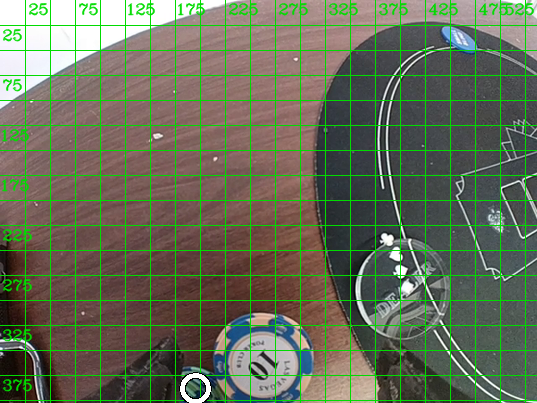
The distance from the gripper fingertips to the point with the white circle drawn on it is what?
around 5.8 cm
